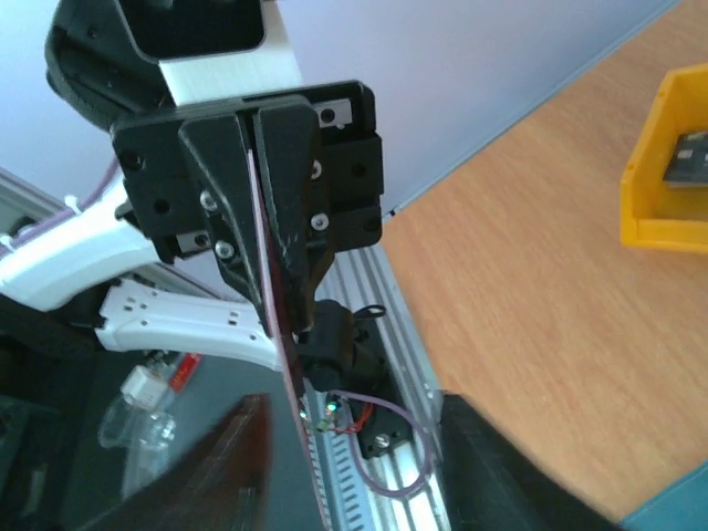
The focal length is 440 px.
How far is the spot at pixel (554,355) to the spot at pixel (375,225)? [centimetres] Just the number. 33.7
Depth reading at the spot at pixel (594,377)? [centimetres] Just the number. 40.8
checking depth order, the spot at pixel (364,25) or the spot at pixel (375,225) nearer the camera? spot at pixel (375,225)
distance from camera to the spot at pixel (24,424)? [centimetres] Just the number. 309.5
